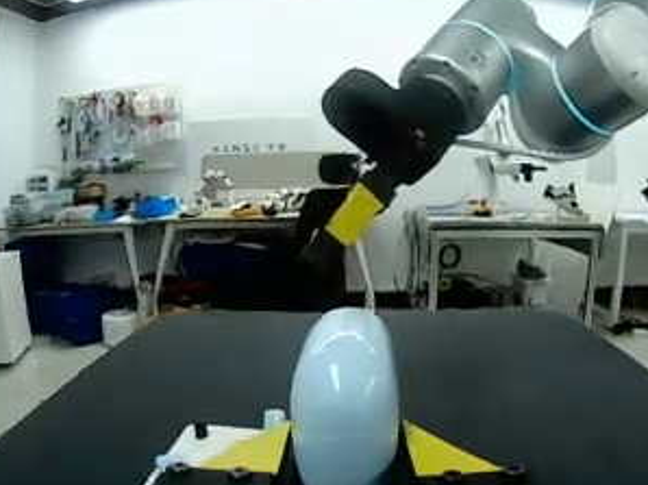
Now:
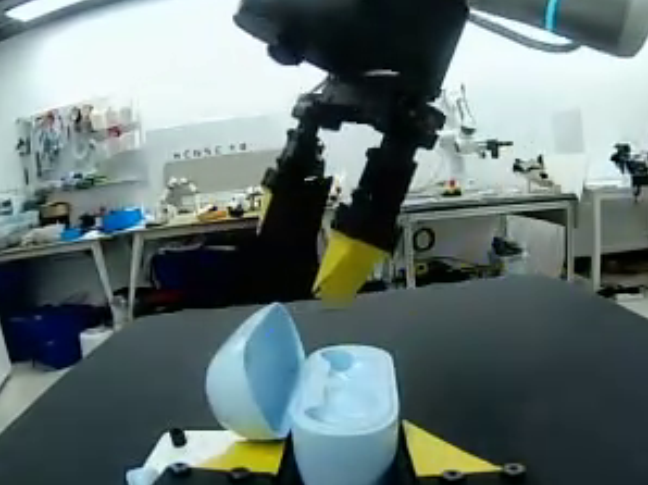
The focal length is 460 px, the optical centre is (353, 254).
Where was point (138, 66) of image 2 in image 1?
[184, 57]
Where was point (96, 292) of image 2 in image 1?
[123, 275]
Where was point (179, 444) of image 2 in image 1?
[201, 437]
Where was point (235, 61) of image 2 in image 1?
[283, 60]
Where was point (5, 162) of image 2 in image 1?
[45, 138]
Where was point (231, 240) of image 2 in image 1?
[261, 239]
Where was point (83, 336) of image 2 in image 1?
[106, 316]
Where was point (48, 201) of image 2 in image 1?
[84, 181]
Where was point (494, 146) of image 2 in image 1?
[528, 170]
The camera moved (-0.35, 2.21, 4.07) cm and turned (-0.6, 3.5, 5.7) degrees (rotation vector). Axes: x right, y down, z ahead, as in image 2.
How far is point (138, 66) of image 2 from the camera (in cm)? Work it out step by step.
In image 1: (184, 57)
Lens distortion: too large to triangulate
Depth by eye ~ 289.7 cm
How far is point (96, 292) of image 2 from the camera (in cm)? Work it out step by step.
In image 1: (123, 275)
Lens distortion: too large to triangulate
Depth by eye ~ 291.3 cm
